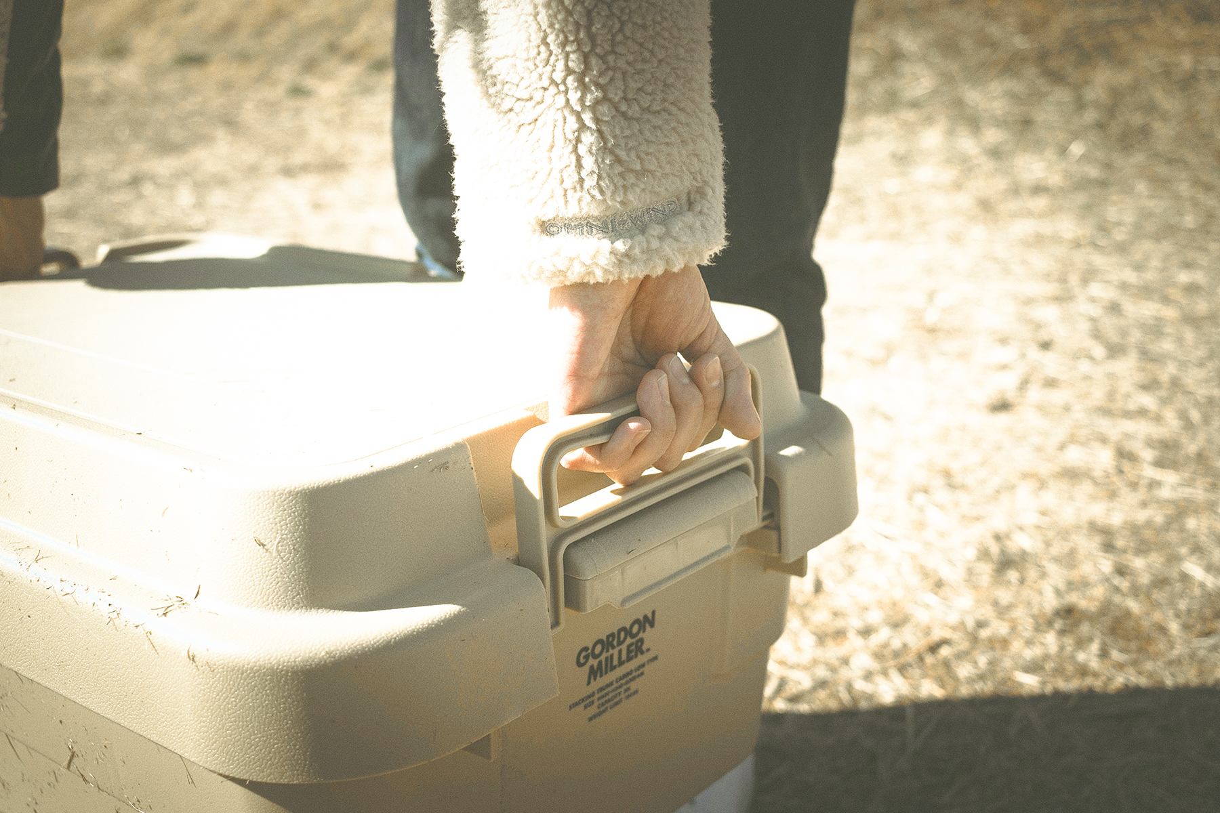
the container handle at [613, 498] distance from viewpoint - 640 millimeters.
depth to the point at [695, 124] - 614 millimeters.
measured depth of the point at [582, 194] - 591 millimeters.
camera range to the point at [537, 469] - 597 millimeters.
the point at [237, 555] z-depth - 566 millimeters.
